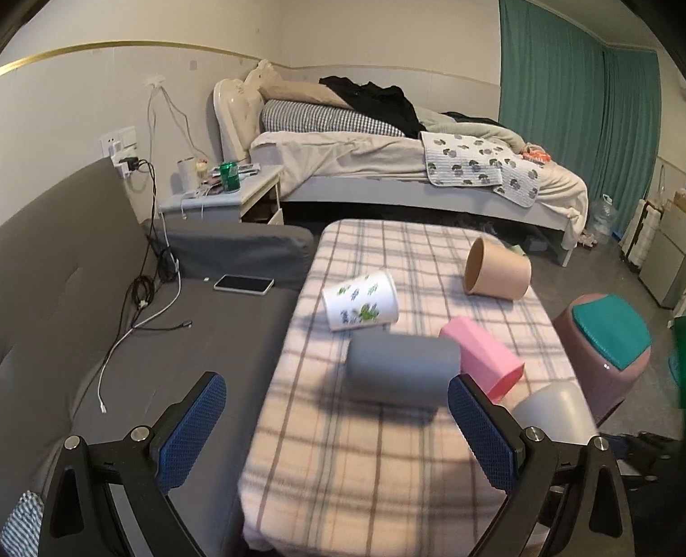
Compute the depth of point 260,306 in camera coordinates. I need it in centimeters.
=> 66.4 centimeters
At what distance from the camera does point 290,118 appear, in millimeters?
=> 1331 millimeters
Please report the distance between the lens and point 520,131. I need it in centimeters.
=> 218.3 centimeters
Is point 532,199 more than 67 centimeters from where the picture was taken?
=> Yep
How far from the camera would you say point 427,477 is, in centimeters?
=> 19.0 centimeters
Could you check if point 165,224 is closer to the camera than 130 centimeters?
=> Yep
